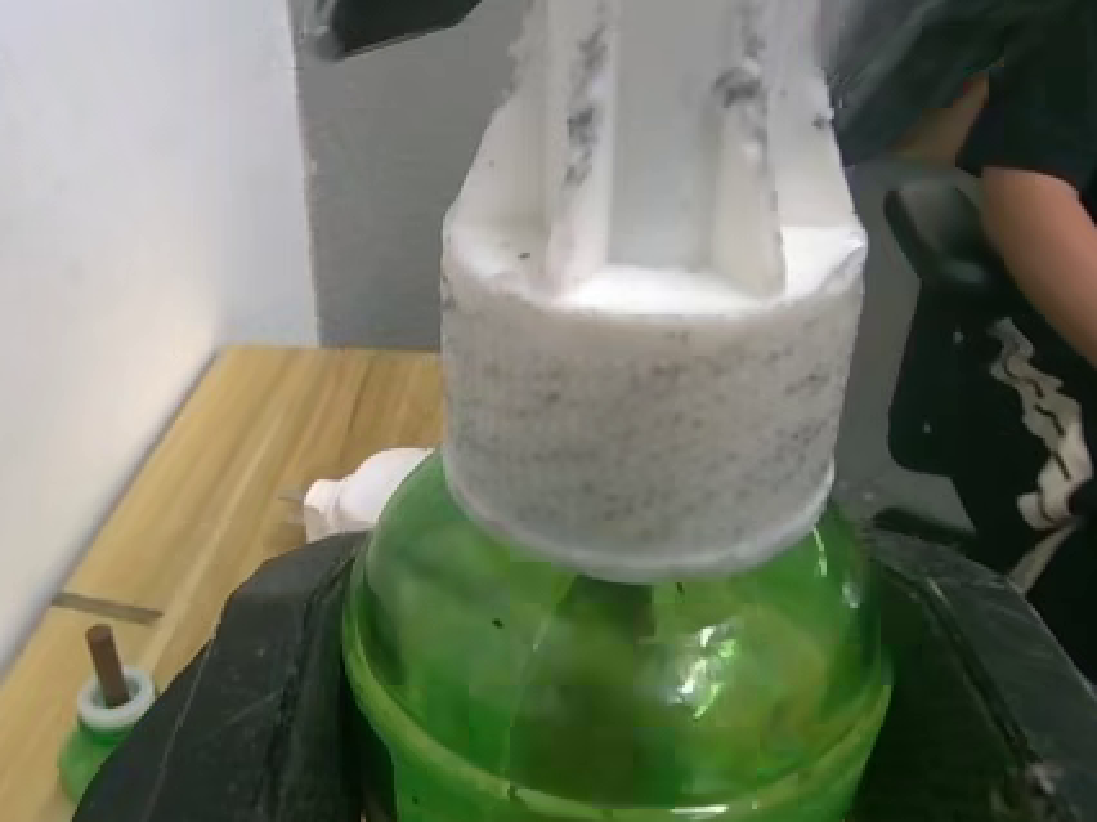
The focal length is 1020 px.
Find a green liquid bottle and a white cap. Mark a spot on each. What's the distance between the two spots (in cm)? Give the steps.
Green liquid bottle: pixel (609, 769), depth: about 6.3 cm
White cap: pixel (655, 258), depth: about 5.6 cm
Difference across the image: about 3.0 cm
Depth difference = 6.3 - 5.6 = 0.7 cm
Total distance = sqrt(difference across the image^2 + depth difference^2) = sqrt(3.0^2 + 0.7^2) = 3.1 cm
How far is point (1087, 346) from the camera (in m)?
0.81
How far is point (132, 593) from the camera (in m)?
0.40
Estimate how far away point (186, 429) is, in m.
0.50
